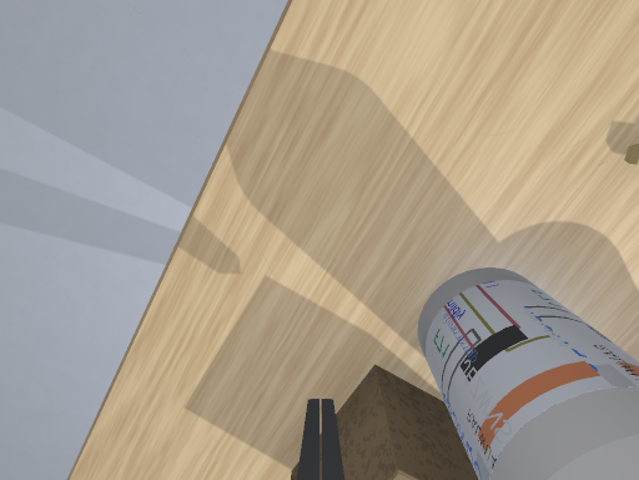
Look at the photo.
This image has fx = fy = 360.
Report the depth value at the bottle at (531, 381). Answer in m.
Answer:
Approximately 0.10 m.
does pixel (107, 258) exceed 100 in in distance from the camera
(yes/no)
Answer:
No.
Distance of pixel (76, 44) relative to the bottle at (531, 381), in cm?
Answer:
Approximately 127 cm.
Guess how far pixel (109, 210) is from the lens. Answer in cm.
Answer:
Approximately 111 cm.
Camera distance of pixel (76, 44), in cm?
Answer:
Approximately 97 cm.
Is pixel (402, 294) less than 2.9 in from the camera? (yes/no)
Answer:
No.
